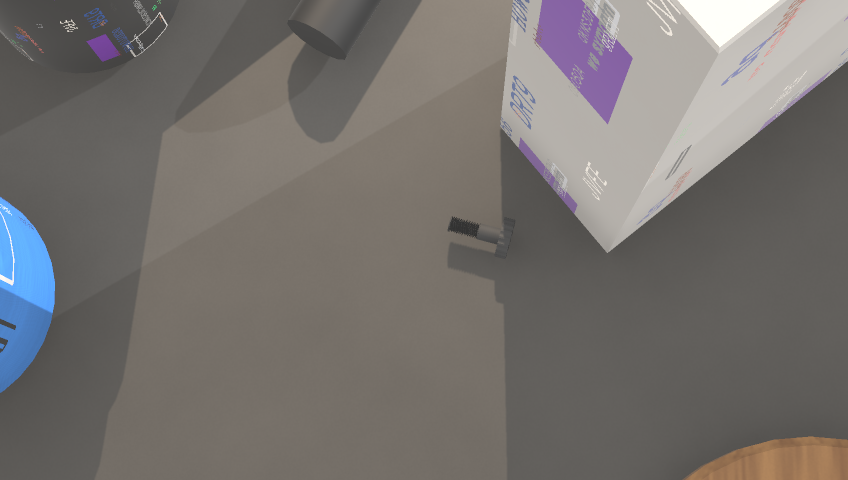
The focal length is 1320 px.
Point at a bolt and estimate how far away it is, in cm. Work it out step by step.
Position in the image: (486, 233)
Edge pixels: (449, 224), (510, 239)
Size in the image = sqrt((510 - 449)^2 + (239 - 224)^2) = 63 px
Real size ≈ 2.3 cm
Depth = focal length * real size / size in the image = 1320 * 2.3 / 63 = 48.2 cm
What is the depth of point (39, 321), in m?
0.454
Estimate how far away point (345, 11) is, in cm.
46.7
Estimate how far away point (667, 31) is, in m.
0.283
